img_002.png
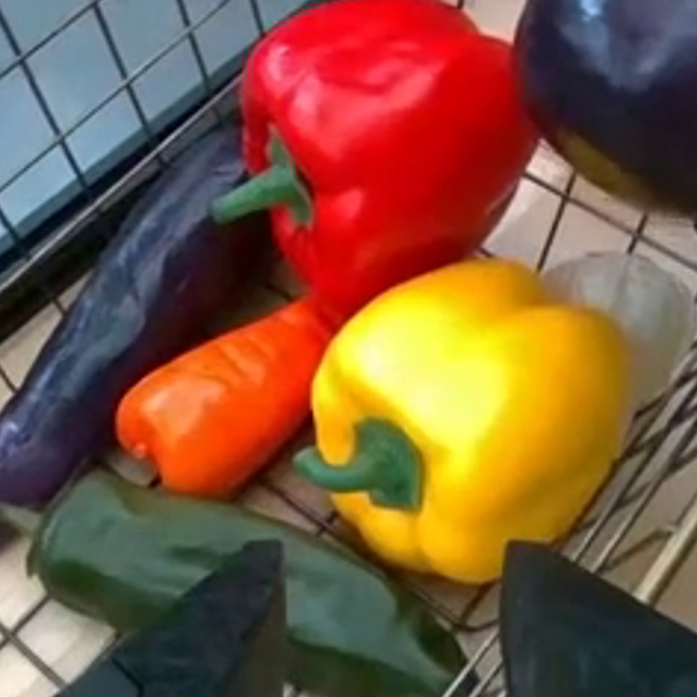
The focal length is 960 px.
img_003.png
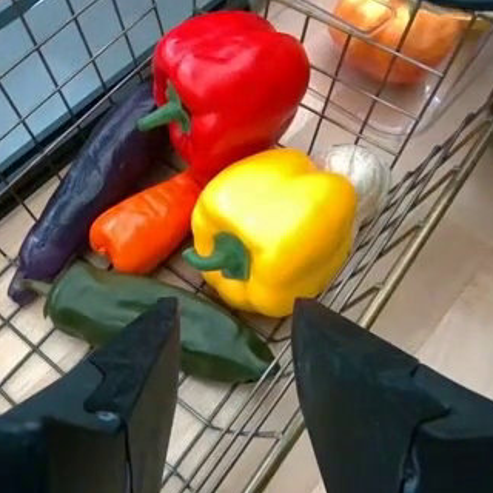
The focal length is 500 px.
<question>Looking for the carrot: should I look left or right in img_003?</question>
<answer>left</answer>
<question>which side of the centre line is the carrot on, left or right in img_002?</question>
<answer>left</answer>
